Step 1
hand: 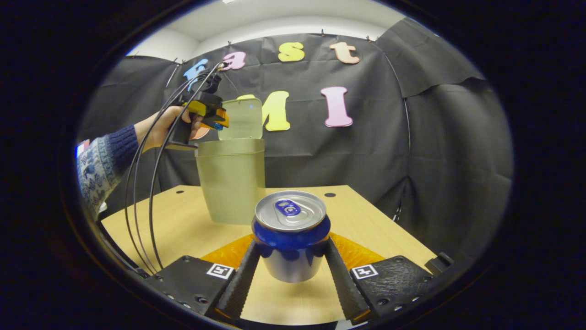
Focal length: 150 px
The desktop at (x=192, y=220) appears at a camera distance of 40.6 centimeters.
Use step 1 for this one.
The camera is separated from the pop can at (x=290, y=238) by 9.2 centimeters.
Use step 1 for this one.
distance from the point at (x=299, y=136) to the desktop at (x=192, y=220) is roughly 71.2 centimeters
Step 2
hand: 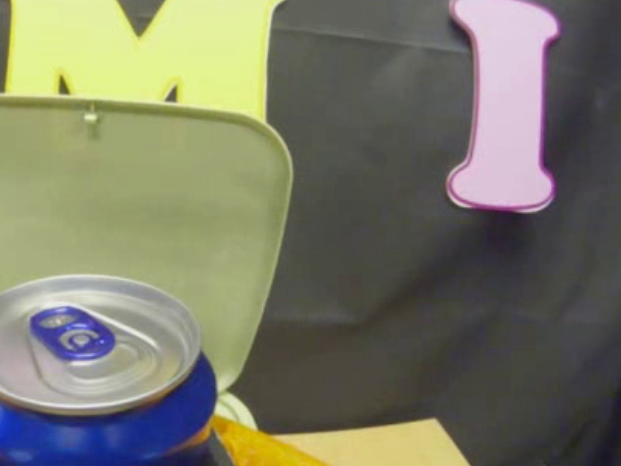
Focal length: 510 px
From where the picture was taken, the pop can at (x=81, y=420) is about 8.6 centimeters away.
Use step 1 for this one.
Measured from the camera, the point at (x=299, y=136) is 81.5 centimeters away.
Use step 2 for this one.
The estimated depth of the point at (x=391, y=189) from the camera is 58.8 centimeters.
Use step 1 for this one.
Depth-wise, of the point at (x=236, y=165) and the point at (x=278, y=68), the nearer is the point at (x=236, y=165).
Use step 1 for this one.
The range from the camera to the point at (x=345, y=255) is 8.9 centimeters.
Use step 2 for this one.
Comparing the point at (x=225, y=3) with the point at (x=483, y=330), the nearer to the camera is the point at (x=225, y=3).
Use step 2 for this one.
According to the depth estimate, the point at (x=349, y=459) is 62.9 centimeters from the camera.
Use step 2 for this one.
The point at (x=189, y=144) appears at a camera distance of 21.3 centimeters.
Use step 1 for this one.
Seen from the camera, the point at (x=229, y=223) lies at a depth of 42.2 centimeters.
